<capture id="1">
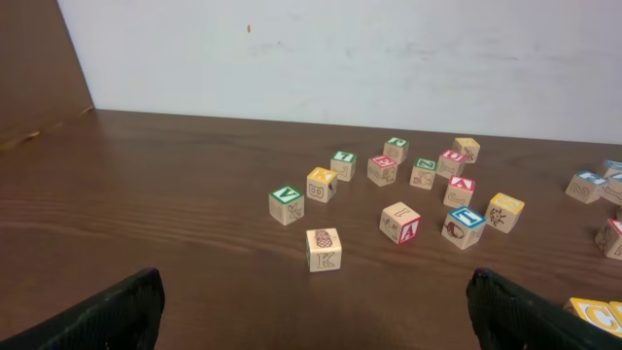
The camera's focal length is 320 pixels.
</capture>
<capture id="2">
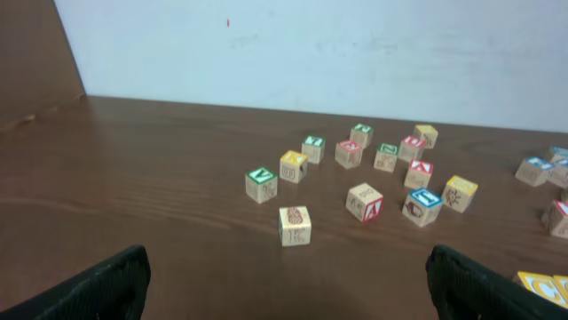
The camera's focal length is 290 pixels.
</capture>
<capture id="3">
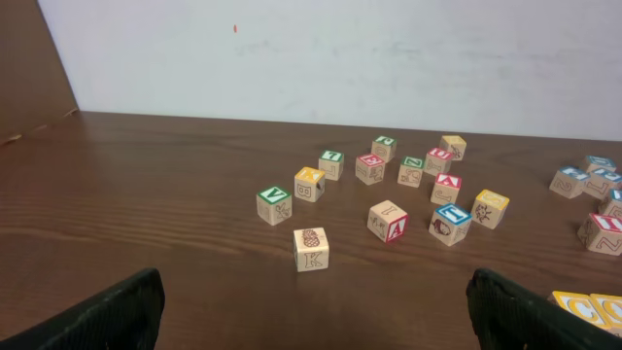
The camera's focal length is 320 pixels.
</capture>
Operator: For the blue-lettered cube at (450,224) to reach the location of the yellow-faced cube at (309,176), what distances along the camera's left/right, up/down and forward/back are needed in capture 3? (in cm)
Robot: Left: 14.9 cm, up: 5.0 cm, forward: 6.7 cm
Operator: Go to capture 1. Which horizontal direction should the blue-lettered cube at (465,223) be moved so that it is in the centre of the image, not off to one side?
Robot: Left
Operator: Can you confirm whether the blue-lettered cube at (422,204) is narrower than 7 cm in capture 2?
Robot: Yes
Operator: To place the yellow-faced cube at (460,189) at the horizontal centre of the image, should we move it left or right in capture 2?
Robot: Left
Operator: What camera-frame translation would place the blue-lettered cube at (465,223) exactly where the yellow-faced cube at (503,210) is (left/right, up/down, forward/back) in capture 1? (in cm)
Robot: Right: 5.6 cm, up: 1.0 cm, forward: 2.5 cm
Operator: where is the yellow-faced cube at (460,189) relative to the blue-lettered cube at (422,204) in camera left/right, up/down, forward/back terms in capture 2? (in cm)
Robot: Right: 5.9 cm, up: 1.4 cm, forward: 2.6 cm
